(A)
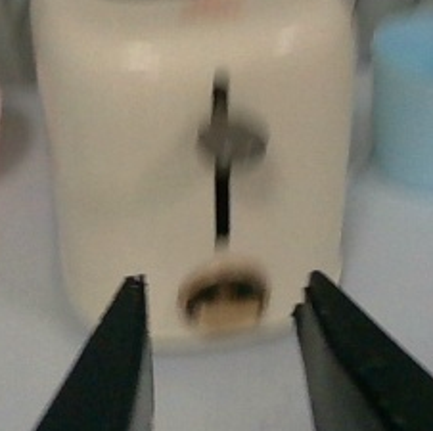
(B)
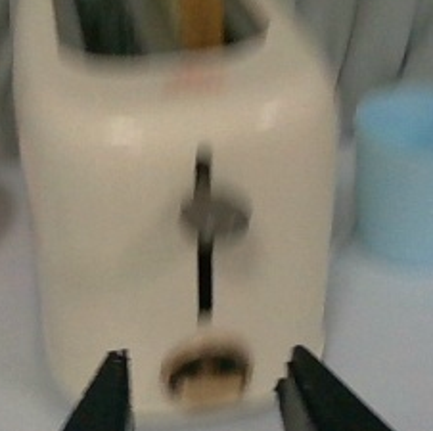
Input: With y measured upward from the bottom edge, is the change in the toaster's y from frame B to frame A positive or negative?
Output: Positive.
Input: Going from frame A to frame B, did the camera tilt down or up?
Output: Up.
